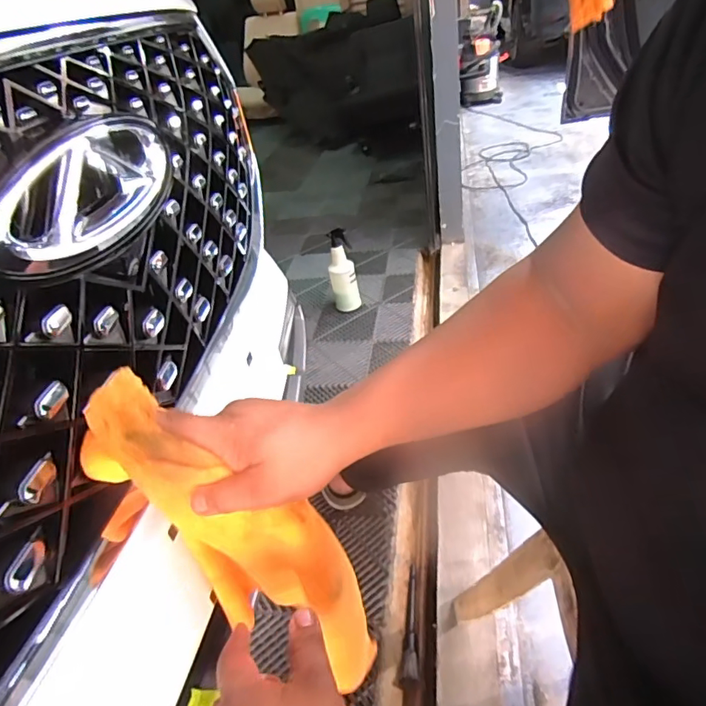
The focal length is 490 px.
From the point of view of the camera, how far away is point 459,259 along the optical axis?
190.6 cm

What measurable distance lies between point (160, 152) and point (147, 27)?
0.173m

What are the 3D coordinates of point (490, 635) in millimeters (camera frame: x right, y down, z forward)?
(234, 470, 854)

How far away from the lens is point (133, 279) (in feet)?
1.345

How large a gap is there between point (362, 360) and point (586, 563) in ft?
3.364

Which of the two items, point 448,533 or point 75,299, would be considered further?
point 448,533

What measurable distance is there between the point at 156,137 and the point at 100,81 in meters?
0.058

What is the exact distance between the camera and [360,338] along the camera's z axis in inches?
61.02

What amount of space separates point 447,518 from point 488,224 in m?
1.483

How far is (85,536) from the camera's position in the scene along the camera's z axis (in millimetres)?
399

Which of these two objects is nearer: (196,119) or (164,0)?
(196,119)

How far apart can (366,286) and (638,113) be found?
1.559 meters

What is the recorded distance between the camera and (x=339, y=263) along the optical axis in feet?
5.198

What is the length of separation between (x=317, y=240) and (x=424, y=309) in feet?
2.402

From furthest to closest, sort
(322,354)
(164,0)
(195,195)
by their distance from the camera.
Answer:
(322,354), (164,0), (195,195)

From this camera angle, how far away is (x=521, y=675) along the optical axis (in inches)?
31.74

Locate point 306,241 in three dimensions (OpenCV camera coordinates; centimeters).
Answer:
(-20.4, -51.8, 219.1)

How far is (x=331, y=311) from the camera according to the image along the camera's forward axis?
170.6 centimetres

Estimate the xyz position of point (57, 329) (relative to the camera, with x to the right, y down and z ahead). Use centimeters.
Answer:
(-19.5, -1.7, 33.2)

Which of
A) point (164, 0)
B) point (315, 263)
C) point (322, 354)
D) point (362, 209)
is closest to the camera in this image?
point (164, 0)

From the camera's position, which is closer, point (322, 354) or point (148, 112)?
point (148, 112)

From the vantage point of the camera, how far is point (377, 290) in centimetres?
177.8

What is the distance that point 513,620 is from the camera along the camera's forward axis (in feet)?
2.850
